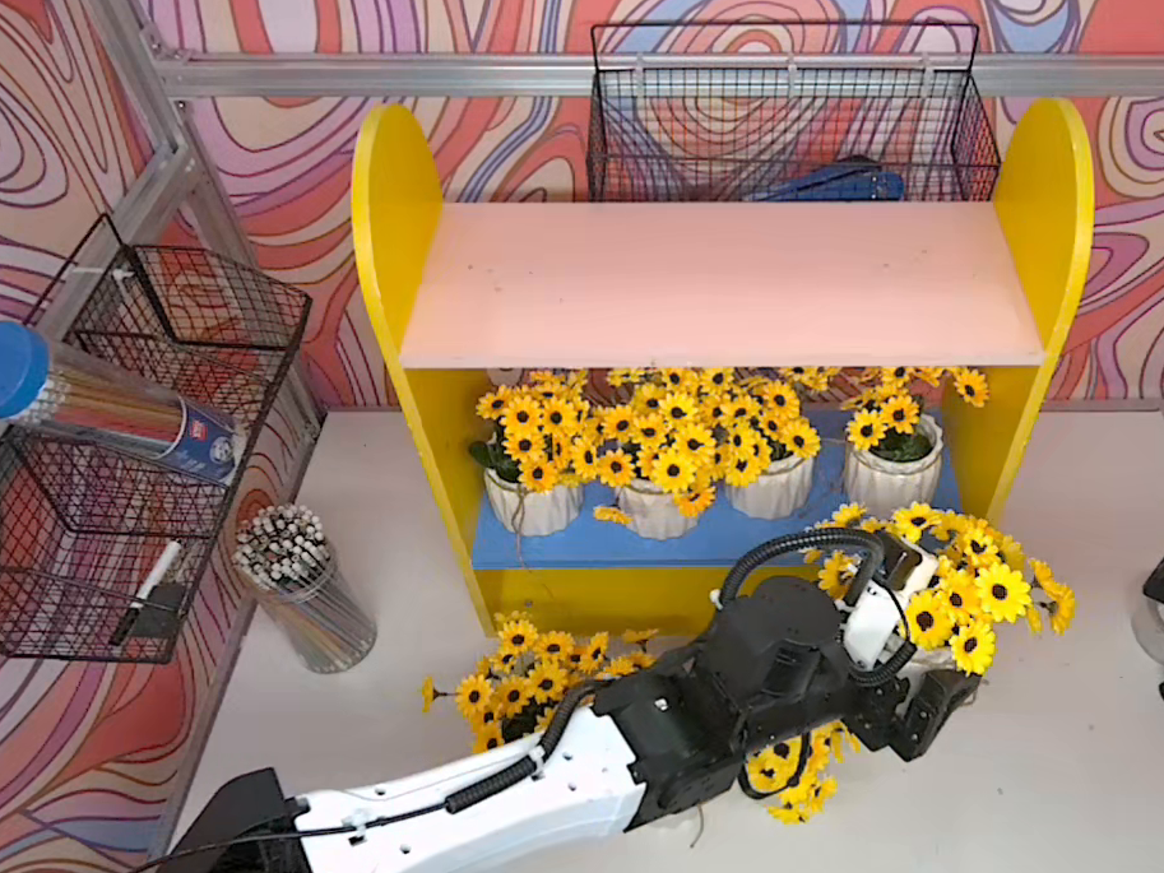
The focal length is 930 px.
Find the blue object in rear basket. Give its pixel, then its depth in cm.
(856, 180), 90.4 cm
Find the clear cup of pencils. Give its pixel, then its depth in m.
(286, 556), 0.849 m
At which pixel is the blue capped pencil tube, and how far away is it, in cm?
(8, 370), 63.4 cm
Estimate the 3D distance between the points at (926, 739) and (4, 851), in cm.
72.1
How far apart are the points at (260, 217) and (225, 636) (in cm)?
47.0
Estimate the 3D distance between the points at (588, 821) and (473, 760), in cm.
7.2
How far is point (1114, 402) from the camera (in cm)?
126.8
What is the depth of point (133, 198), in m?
0.88
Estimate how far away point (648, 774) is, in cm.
53.0
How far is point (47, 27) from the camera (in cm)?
78.8
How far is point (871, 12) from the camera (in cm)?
89.9
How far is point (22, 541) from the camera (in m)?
0.71
